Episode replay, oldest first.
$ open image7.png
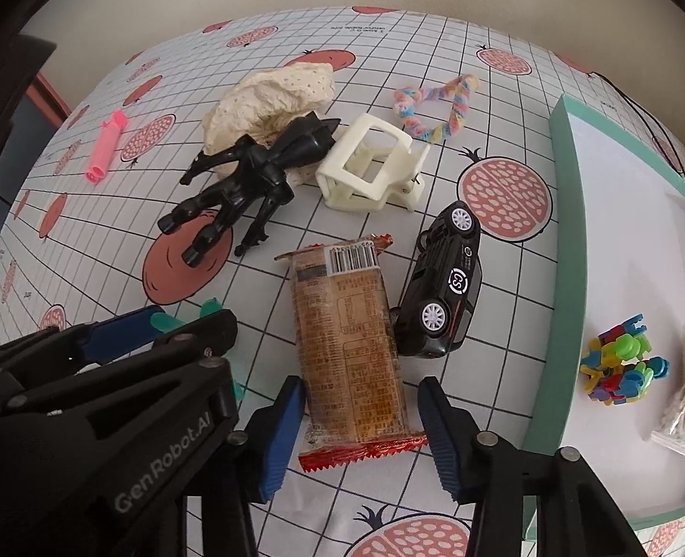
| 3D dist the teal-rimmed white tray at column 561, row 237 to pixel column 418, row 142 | 0.107 meters |
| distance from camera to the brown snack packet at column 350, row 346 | 0.107 meters |
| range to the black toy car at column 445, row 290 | 0.103 meters |
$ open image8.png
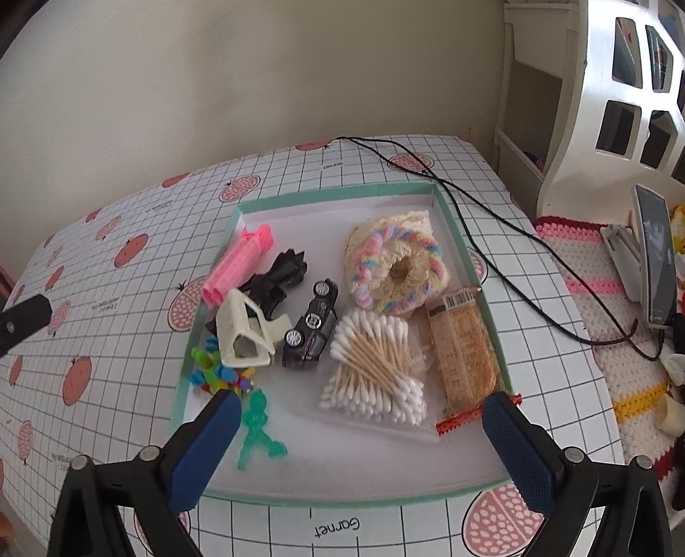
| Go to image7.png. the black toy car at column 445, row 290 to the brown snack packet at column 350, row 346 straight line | 0.041 meters |
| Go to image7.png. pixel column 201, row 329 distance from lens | 0.106 meters |
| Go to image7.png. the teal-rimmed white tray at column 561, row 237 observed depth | 0.132 meters |
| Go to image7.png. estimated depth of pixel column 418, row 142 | 0.171 meters |
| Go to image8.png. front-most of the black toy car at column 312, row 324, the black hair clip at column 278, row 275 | the black toy car |
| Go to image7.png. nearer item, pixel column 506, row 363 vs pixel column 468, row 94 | pixel column 506, row 363 |
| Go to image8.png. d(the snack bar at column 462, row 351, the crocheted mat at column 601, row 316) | 0.184 meters |
